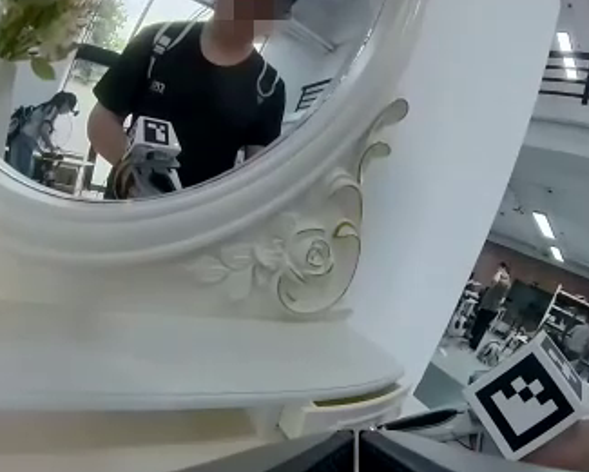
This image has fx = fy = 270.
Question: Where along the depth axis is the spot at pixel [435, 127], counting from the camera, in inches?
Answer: approx. 16.2 inches

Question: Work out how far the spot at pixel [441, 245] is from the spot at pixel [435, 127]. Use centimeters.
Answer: approx. 24.7 centimeters

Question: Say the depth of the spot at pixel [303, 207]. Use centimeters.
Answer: approx. 32.1 centimeters

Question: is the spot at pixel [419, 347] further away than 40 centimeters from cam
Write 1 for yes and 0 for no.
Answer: 1

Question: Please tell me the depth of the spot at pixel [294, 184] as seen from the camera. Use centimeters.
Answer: approx. 29.7 centimeters

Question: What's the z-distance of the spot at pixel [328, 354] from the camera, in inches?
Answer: approx. 12.0 inches

